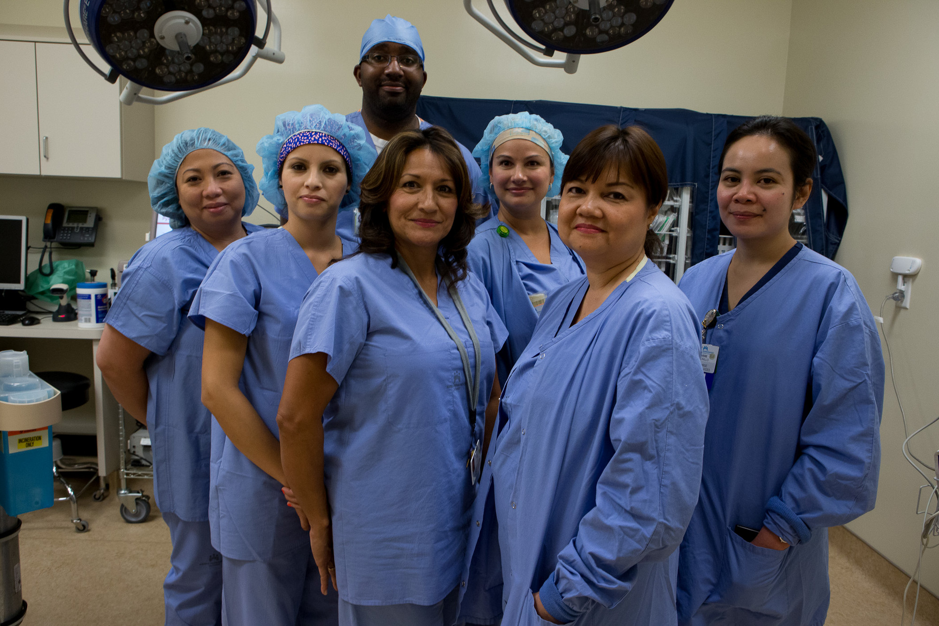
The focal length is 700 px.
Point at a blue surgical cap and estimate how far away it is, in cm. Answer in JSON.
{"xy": [319, 125], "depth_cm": 138.8}
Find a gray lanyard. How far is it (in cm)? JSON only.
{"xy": [456, 339], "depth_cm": 122.6}
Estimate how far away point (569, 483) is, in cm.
106.4
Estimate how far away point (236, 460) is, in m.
1.311
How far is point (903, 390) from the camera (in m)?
2.322
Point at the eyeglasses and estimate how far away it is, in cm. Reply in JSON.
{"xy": [388, 60], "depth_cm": 182.7}
